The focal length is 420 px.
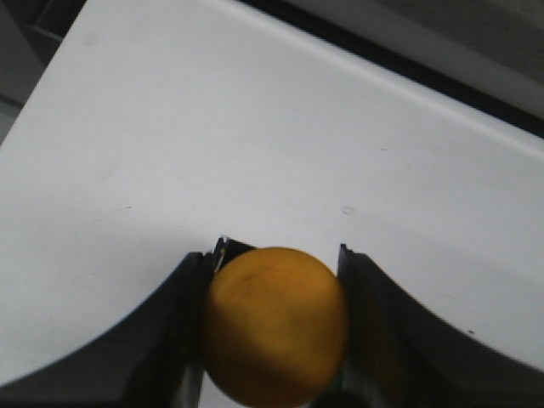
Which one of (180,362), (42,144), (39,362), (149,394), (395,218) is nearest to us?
(149,394)

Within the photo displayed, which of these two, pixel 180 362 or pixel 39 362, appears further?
pixel 39 362

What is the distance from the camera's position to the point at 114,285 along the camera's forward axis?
258 millimetres

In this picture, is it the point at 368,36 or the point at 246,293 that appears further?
the point at 368,36

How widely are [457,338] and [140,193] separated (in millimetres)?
230

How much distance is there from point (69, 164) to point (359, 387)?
0.234 meters

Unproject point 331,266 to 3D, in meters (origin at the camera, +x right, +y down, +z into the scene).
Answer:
(0.040, 0.056, 0.287)

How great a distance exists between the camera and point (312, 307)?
4.10 inches

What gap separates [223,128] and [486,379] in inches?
9.78

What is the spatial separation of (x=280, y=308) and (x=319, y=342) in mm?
12

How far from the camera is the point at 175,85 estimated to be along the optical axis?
29.2 cm

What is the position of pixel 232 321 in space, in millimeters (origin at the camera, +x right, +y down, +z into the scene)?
(-10, 34, 103)

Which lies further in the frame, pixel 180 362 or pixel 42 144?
pixel 42 144

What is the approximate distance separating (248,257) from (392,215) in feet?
0.692

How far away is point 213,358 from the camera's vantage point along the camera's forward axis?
4.09 inches

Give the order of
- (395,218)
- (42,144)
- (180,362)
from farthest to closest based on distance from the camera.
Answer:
(395,218) > (42,144) > (180,362)

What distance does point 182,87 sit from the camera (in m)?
0.293

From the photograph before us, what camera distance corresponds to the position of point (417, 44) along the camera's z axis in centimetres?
29.8

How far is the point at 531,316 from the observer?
0.307 meters

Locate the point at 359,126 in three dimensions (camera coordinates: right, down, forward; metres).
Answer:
(0.065, -0.044, 0.312)

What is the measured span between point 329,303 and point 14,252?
0.224m

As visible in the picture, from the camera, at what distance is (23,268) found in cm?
25.1

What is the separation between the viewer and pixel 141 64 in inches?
11.44
